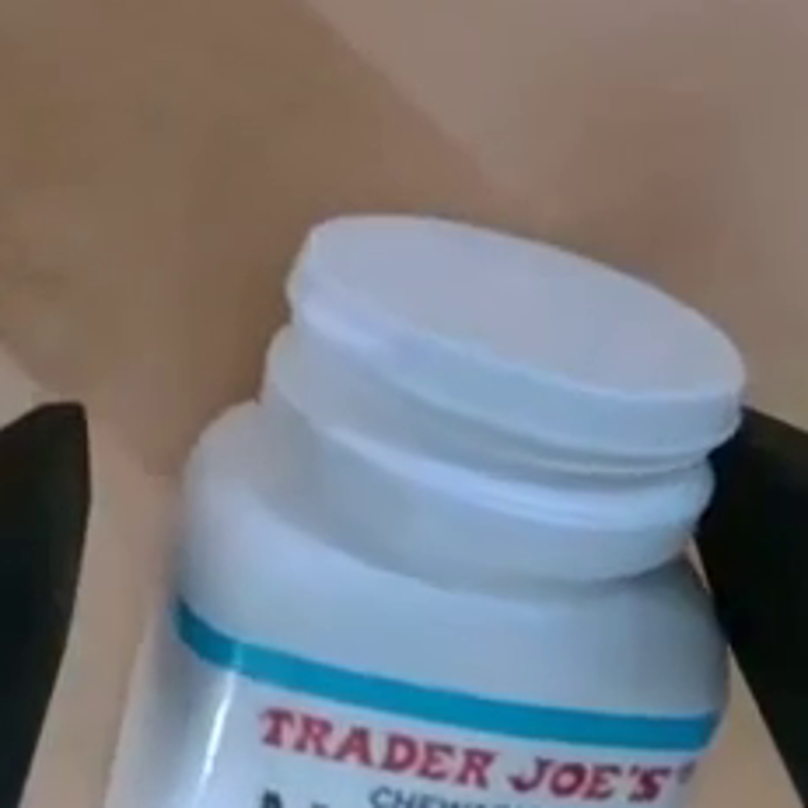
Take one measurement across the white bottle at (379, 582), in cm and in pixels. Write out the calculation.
Real size: about 4.8 cm
Endpoints: (184, 535), (725, 665)
Size in the image = sqrt((725 - 184)^2 + (665 - 535)^2) = 556 px
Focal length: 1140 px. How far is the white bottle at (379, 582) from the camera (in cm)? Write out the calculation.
Distance = focal length * real size / size in the image = 1140 * 4.8 / 556 = 9.8 cm
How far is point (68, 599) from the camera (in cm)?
9.9
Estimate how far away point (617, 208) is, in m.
0.115
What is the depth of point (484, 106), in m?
0.112
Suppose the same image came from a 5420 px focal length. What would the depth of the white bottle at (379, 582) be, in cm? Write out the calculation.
Distance = focal length * real size / size in the image = 5420 * 4.8 / 556 = 46.8 cm
